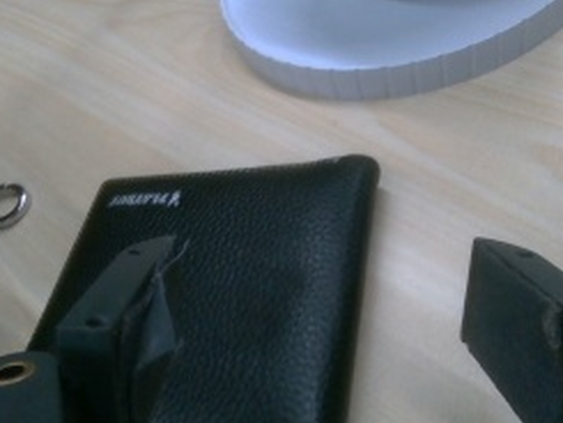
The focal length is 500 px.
<question>Camera-to-surface at [265, 327] range, in mm? Format: JSON</question>
<answer>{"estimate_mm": 146}</answer>
<question>please estimate depth for the surface at [341, 12]
Report lengths in mm. Format: JSON</question>
<answer>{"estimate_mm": 214}</answer>
<question>i need the depth for the surface at [279, 26]
Report lengths in mm. Format: JSON</question>
<answer>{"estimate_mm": 222}</answer>
<question>What's the z-distance of the surface at [228, 70] from the camera, in mm? Format: JSON</question>
<answer>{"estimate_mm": 239}</answer>
<question>Measure how far the surface at [122, 408] and the surface at [341, 12] are from each other. Report lengths in mm. Format: JSON</question>
<answer>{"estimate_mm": 189}</answer>
<question>Seen from the camera, which is farther off, the surface at [387, 254] or the surface at [122, 408]? Format: JSON</question>
<answer>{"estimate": "surface at [387, 254]"}</answer>
<question>Along the viewing direction, how far away is the surface at [366, 313], in mm? Format: JSON</question>
<answer>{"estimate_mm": 154}</answer>
<question>how far apart the surface at [279, 26] and the surface at [366, 313]
Report lengths in mm. Format: JSON</question>
<answer>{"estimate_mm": 134}</answer>
